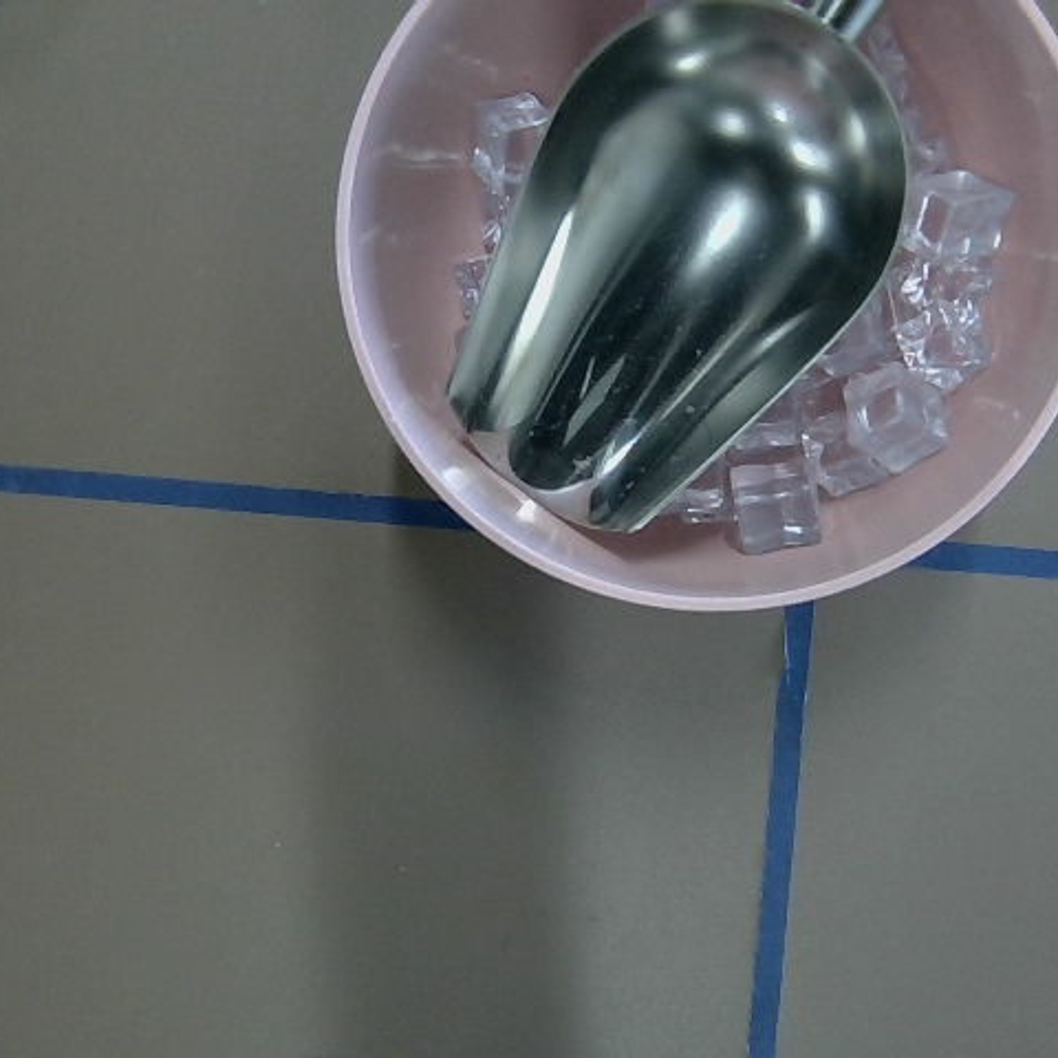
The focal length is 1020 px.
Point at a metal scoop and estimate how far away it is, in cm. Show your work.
Location: (704, 225)
Endpoints: (527, 177), (854, 314)
Size in pixels = sqrt((854 - 527)^2 + (314 - 177)^2) = 355 px
Physical size ≈ 9.7 cm
Depth = focal length * physical size / size in pixels = 1020 * 9.7 / 355 = 27.9 cm
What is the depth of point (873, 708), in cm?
35.8
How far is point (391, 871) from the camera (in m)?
0.369
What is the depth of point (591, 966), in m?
0.365
